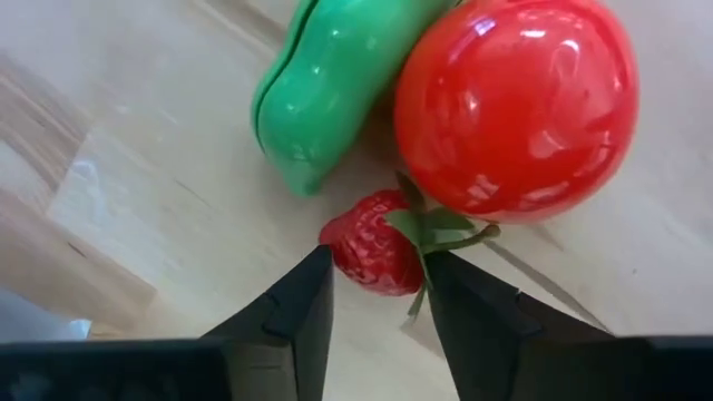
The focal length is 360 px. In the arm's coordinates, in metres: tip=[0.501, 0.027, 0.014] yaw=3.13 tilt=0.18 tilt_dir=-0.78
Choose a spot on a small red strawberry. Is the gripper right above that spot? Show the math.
Small red strawberry: at (373, 255)
Where the gripper would land: (391, 263)
Offset right in the image ≈ -0.005 m
Offset up in the image ≈ 0.003 m
Image right, in the arm's axes = (cos(yaw), sin(yaw)) = (cos(3.13), sin(3.13)) = (-1.000, 0.012)
Image up, in the arm's axes = (-sin(yaw), cos(yaw)) = (-0.012, -1.000)
Move = offset right * image right + offset up * image up = -0.005 * (-1.000, 0.012) + 0.003 * (-0.012, -1.000) = (0.005, -0.003) m
Goal = tip + move = (0.501, 0.027) + (0.005, -0.003) = (0.506, 0.024) m
Length of the move = sqrt(0.005^2 + (-0.003)^2) = 0.006 m
Lined up (within 0.02 m)? 0.006 < 0.02, so yes
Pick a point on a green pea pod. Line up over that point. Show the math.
Green pea pod: at (333, 82)
Where the gripper would land: (391, 263)
Offset right in the image ≈ -0.016 m
Offset up in the image ≈ 0.051 m
Image right, in the arm's axes = (cos(yaw), sin(yaw)) = (cos(3.13), sin(3.13)) = (-1.000, 0.012)
Image up, in the arm's axes = (-sin(yaw), cos(yaw)) = (-0.012, -1.000)
Move = offset right * image right + offset up * image up = -0.016 * (-1.000, 0.012) + 0.051 * (-0.012, -1.000) = (0.015, -0.051) m
Goal = tip + move = (0.501, 0.027) + (0.015, -0.051) = (0.516, -0.024) m
Length of the move = sqrt(0.015^2 + (-0.051)^2) = 0.053 m
Already lined up (within 0.02 m)? 0.053 >= 0.02, so no
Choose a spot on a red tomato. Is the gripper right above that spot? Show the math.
Red tomato: at (513, 106)
Where the gripper would land: (391, 263)
Offset right in the image ≈ 0.024 m
Offset up in the image ≈ 0.045 m
Image right, in the arm's axes = (cos(yaw), sin(yaw)) = (cos(3.13), sin(3.13)) = (-1.000, 0.012)
Image up, in the arm's axes = (-sin(yaw), cos(yaw)) = (-0.012, -1.000)
Move = offset right * image right + offset up * image up = 0.024 * (-1.000, 0.012) + 0.045 * (-0.012, -1.000) = (-0.025, -0.045) m
Goal = tip + move = (0.501, 0.027) + (-0.025, -0.045) = (0.476, -0.018) m
Length of the move = sqrt((-0.025)^2 + (-0.045)^2) = 0.051 m
Lined up (within 0.02 m)? 0.051 >= 0.02, so no
